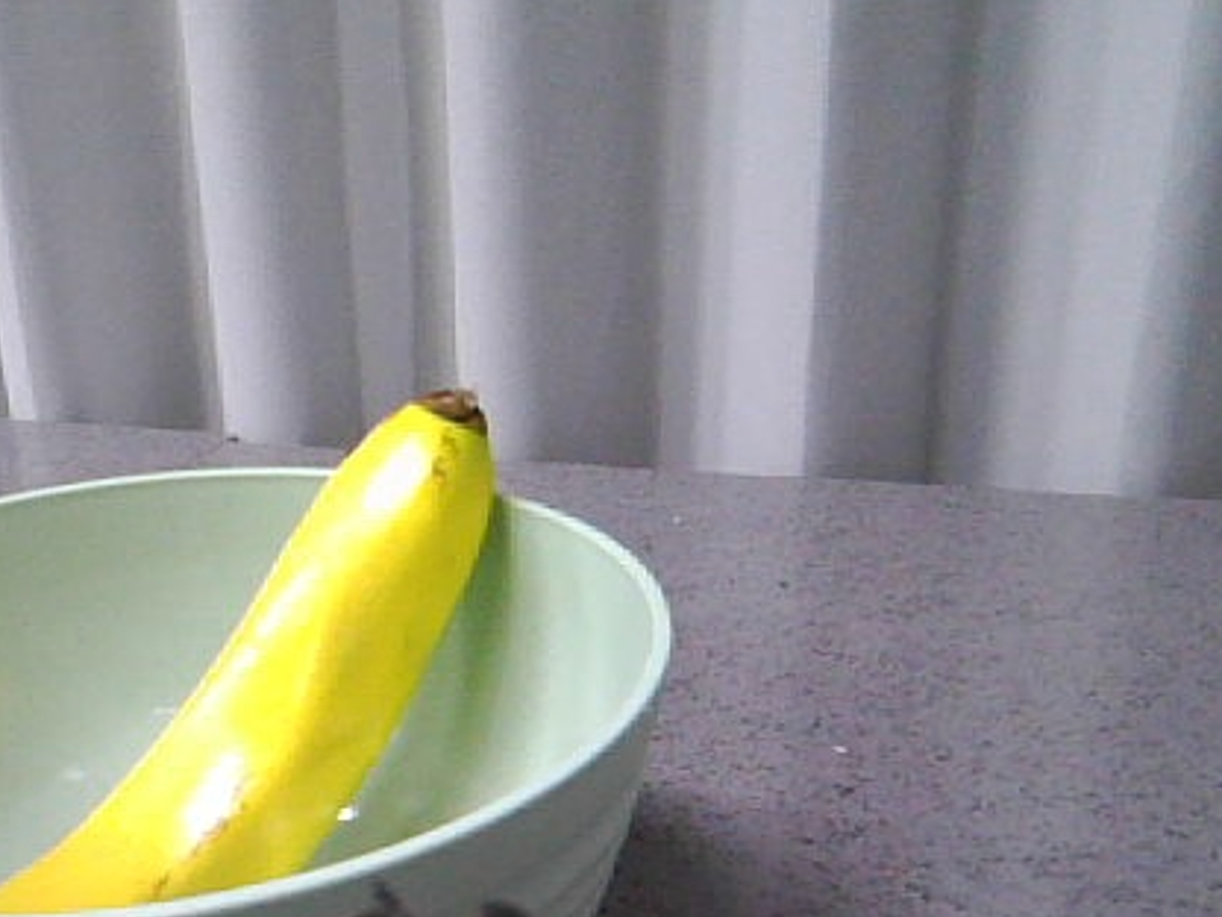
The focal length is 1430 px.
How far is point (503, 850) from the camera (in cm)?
22.0
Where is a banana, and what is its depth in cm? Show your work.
Location: (242, 783)
Endpoints: (218, 658), (359, 782)
Size in pixels = sqrt((359 - 218)**2 + (782 - 658)**2) = 188 px
Physical size ~ 4.2 cm
Depth = focal length * physical size / size in pixels = 1430 * 4.2 / 188 = 31.9 cm
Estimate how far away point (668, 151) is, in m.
0.646
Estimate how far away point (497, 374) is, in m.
0.702
